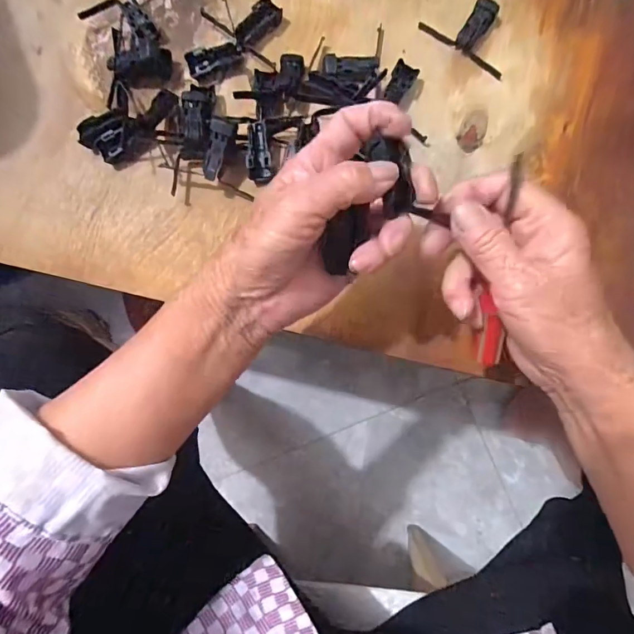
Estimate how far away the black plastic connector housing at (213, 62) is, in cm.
36.1
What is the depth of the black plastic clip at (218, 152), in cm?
33.7
